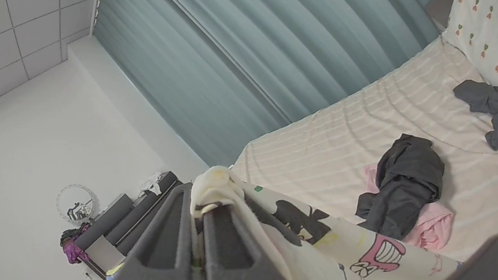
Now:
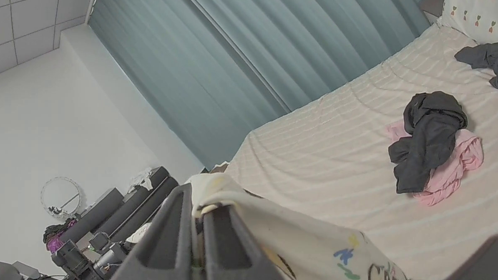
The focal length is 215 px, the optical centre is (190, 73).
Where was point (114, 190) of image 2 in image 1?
[124, 195]
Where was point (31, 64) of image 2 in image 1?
[42, 78]
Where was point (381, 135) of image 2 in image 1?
[359, 176]
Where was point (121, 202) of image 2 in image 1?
[131, 207]
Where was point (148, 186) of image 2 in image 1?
[156, 191]
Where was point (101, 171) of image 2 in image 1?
[113, 177]
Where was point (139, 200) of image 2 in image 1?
[148, 204]
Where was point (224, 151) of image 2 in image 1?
[229, 156]
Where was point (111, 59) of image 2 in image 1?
[117, 68]
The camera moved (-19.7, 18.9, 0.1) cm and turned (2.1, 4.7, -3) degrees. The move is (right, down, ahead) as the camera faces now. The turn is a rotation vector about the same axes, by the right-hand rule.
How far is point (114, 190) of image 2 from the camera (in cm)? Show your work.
In image 1: (124, 195)
Lens distortion: too large to triangulate
Depth by eye ≈ 223.5 cm
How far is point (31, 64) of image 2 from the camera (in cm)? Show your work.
In image 1: (42, 78)
Lens distortion: too large to triangulate
Depth by eye ≈ 274.4 cm
